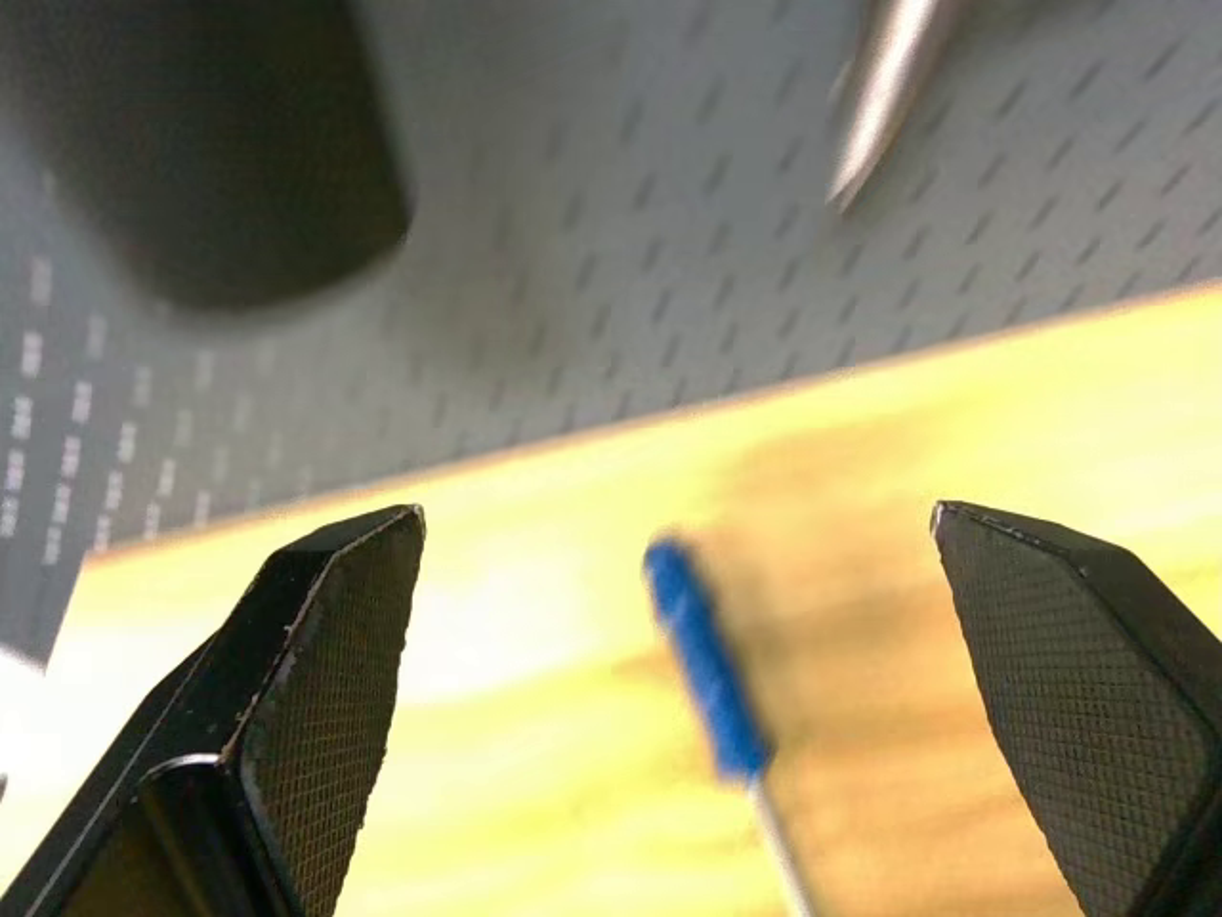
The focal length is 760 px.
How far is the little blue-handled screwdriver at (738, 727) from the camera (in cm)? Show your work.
Physical size ≈ 1.5 cm
Endpoints: (711, 738), (755, 721)
Size in pixels = √((755 − 711)² + (738 − 721)²) = 47 px
Depth = focal length × physical size / size in pixels = 760 × 1.5 / 47 = 24.3 cm
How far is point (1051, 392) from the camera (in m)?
0.291
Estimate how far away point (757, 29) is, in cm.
19.7
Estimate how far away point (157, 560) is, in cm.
32.3
